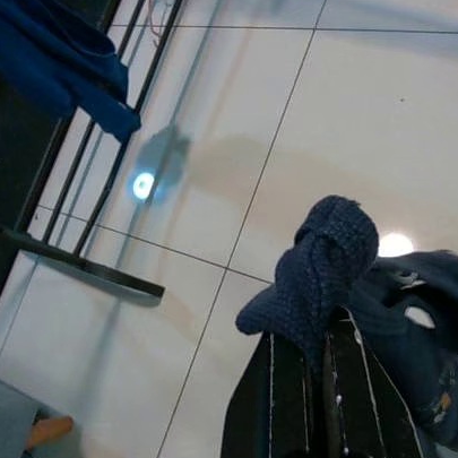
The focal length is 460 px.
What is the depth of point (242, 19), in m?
1.102
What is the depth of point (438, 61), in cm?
89.0
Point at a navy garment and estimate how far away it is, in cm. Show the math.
Position in the image: (54, 57)
Opposite edges: (10, 81), (64, 8)
Span in the image = √((64 − 10)² + (81 − 8)²) = 91 px
Actual span ≈ 15.7 cm
Depth = focal length × actual span / span in the image = 460 × 15.7 / 91 = 79.4 cm
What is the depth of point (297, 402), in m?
0.074
